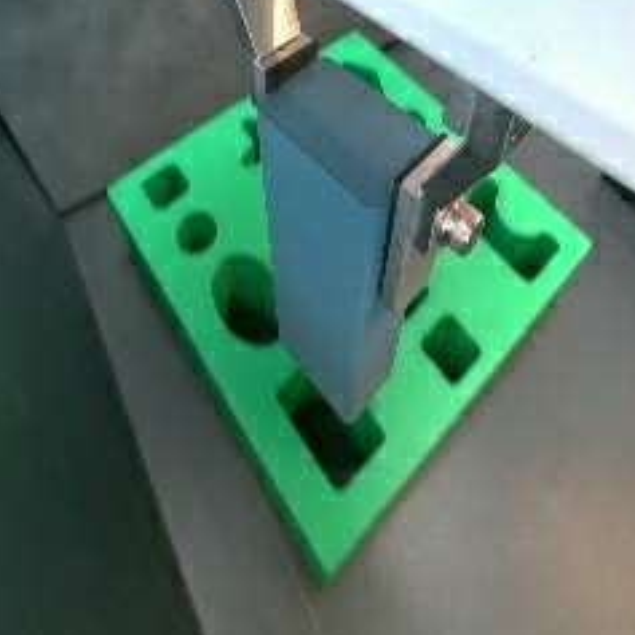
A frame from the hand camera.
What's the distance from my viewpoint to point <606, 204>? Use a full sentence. Point <606, 204> lies at roughly 356mm from the camera.
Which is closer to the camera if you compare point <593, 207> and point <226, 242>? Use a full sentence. Comparing point <593, 207> and point <226, 242>, the smaller distance from the camera belongs to point <226, 242>.
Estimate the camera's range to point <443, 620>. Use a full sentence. The range from the camera to point <443, 620> is 228mm.
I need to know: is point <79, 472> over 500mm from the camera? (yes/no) no
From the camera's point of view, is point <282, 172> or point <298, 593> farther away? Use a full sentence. Comparing how far point <298, 593> and point <282, 172> are from the camera, the farther is point <298, 593>.
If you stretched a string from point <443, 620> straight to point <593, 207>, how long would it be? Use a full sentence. Measured point to point, point <443, 620> and point <593, 207> are 284mm apart.
